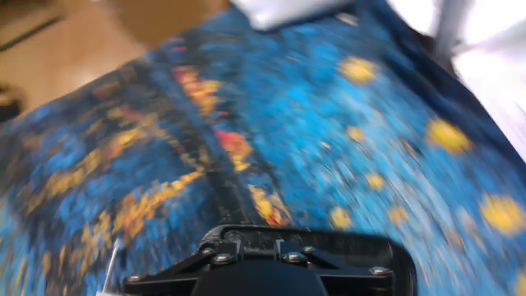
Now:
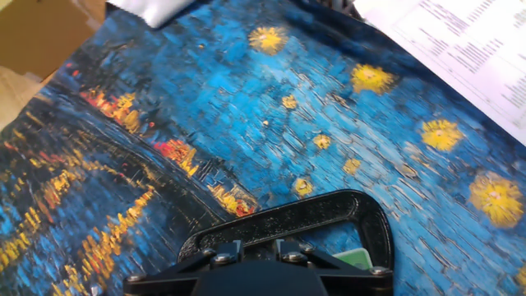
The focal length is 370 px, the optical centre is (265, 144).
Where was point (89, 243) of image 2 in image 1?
[129, 200]
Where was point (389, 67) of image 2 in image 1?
[469, 131]
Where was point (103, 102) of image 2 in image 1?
[189, 81]
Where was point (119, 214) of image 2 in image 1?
[165, 182]
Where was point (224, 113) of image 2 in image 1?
[291, 124]
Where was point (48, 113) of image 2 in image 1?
[141, 74]
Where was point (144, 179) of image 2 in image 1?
[197, 159]
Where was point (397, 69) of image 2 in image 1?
[477, 136]
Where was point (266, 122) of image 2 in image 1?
[327, 146]
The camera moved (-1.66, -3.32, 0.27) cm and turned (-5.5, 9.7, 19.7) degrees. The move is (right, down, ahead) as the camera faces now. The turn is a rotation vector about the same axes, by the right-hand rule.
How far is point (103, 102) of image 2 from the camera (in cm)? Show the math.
In image 1: (189, 81)
Lens distortion: small
Without the rotation = (189, 81) rotated by (5.5, -9.7, -19.7) degrees = (95, 83)
Parallax in y = 83 − 102 = -19 px
Pixels from centre = 83 − 144 = -61 px
Depth = (focal length × move down − pixels from centre × move ahead) ÷ parallax = (370 × (-3.32) − (-61) × 0.27) ÷ (-19) = (-1228.4 − (-16.47)) ÷ (-19) = -1211.93 ÷ (-19) = 63.8 cm
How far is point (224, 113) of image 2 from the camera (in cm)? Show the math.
In image 1: (291, 124)
Lens distortion: small
Without the rotation = (291, 124) rotated by (5.5, -9.7, -19.7) degrees = (215, 92)
Parallax in y = 92 − 113 = -21 px
Pixels from centre = 92 − 144 = -52 px
Depth = (focal length × move down − pixels from centre × move ahead) ÷ parallax = (370 × (-3.32) − (-52) × 0.27) ÷ (-21) = (-1228.4 − (-14.04)) ÷ (-21) = -1214.36 ÷ (-21) = 57.8 cm
